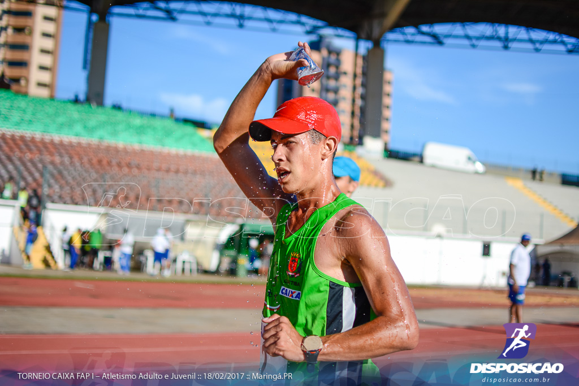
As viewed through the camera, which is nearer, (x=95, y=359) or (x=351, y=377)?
(x=351, y=377)

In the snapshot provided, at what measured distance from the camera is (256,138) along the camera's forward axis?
6.26 feet

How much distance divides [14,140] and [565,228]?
26.2m

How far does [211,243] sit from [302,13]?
15007mm

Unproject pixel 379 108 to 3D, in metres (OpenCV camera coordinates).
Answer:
(4.52, -4.27, 24.33)

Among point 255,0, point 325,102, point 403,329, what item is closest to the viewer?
point 403,329

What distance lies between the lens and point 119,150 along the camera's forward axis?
21.9 meters

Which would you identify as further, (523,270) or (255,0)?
(255,0)

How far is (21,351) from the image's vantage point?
218 inches

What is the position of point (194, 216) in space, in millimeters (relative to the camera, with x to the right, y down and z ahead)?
(-3368, 839, 17062)

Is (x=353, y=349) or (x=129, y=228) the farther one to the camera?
(x=129, y=228)

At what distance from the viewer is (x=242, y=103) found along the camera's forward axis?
2041 mm

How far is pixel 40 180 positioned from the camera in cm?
1697

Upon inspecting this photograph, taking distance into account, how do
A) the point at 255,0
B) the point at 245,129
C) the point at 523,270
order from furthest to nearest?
the point at 255,0 > the point at 523,270 > the point at 245,129

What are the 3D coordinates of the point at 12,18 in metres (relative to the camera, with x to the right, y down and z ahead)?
(-38.78, -24.35, 67.50)

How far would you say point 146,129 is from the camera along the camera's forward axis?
1013 inches

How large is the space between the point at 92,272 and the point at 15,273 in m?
2.61

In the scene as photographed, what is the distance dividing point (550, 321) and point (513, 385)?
8097 millimetres

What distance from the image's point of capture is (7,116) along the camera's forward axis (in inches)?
898

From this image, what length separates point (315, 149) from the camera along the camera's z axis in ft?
5.66

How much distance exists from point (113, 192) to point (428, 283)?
10.9m

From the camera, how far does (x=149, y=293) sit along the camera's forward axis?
1227 cm

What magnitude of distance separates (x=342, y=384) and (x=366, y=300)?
302mm
